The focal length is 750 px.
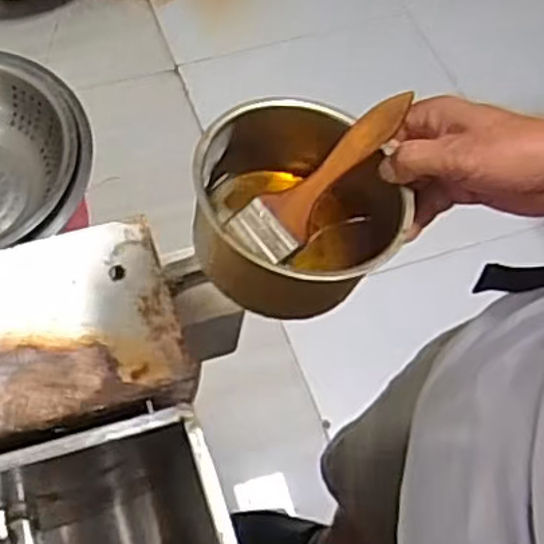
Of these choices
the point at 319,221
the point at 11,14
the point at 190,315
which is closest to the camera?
the point at 319,221

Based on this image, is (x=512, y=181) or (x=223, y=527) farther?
(x=223, y=527)

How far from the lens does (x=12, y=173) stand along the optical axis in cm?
101.3

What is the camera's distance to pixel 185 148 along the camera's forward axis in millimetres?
1647

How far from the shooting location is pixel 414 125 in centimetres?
49.1

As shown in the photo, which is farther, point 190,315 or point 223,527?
point 190,315

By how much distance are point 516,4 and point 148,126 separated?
1.06 m

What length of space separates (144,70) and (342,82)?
541 mm

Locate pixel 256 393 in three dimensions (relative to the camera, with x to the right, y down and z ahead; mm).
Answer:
(-38, 204, 1402)

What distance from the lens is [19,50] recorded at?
179.1 cm

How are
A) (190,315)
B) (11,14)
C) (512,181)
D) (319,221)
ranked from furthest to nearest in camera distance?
(11,14), (190,315), (319,221), (512,181)

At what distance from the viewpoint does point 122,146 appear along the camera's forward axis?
159.4 centimetres

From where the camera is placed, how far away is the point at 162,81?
1.68 metres

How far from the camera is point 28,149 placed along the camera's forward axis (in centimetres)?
102.7

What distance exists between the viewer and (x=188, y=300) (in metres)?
0.71

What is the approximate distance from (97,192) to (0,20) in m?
0.56

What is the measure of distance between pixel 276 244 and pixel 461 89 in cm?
169.4

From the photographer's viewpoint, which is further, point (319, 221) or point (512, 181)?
point (319, 221)

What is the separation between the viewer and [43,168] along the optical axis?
1009 millimetres

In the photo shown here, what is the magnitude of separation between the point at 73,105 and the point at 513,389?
701mm

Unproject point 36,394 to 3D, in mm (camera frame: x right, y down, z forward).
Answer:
(-182, 93, 580)

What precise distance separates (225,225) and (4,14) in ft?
4.76

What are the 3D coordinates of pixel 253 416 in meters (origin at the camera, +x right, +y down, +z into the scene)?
(-0.043, 0.243, 1.403)
